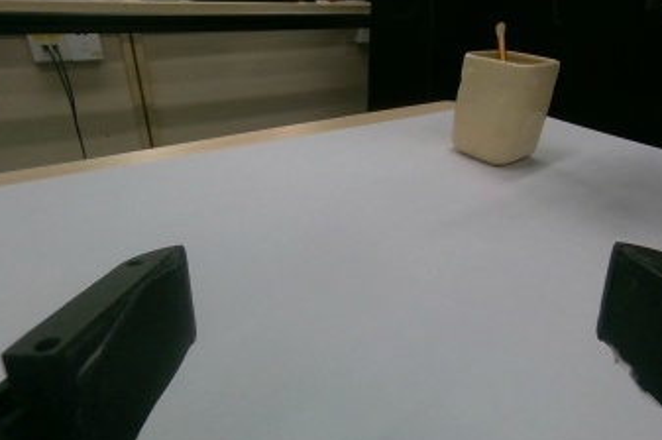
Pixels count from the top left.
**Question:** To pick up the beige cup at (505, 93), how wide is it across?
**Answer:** Best guess: 9.6 centimeters.

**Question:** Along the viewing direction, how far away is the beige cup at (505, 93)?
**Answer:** I'd say 43.7 centimeters.

